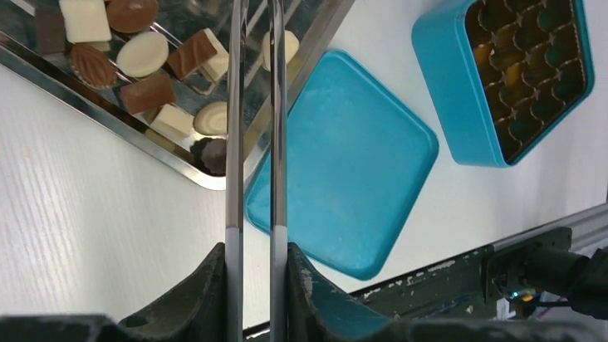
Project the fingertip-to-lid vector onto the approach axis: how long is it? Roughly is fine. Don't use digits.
twenty centimetres
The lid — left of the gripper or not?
no
